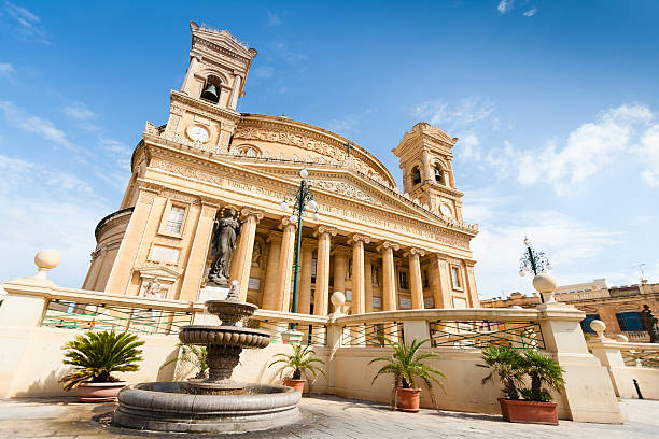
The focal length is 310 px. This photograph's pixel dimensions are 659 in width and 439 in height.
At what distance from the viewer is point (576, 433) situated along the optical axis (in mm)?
5410

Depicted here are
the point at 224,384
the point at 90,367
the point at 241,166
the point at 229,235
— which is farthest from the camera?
the point at 241,166

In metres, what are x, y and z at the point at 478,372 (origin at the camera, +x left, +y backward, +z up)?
(-3.55, -7.36, -3.65)

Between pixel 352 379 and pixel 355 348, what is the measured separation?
2.89 feet

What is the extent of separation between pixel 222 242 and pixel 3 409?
19.7 feet

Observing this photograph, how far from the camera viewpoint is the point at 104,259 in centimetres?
2247

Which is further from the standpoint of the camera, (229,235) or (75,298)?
(229,235)

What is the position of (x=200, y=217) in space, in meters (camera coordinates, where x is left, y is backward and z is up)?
(7.62, -18.33, 0.10)

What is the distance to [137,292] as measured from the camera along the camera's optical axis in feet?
51.3

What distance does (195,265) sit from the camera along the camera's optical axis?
1727 centimetres

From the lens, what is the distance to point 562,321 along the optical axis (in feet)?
24.5

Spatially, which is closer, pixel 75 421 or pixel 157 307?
pixel 75 421

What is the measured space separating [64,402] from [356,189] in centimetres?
2092

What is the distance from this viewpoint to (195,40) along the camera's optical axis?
2664 cm

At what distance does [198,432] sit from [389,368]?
4731mm

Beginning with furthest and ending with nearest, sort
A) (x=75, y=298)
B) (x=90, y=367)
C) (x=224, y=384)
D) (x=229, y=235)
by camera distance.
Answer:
(x=229, y=235)
(x=75, y=298)
(x=90, y=367)
(x=224, y=384)

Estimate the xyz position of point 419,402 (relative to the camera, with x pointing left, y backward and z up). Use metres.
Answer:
(-2.18, -7.52, -4.46)

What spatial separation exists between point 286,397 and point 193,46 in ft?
97.4

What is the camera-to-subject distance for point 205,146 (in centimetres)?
2047

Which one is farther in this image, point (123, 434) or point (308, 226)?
point (308, 226)

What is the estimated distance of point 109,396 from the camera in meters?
6.66

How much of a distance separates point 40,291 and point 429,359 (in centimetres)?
995

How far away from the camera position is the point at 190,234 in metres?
17.9
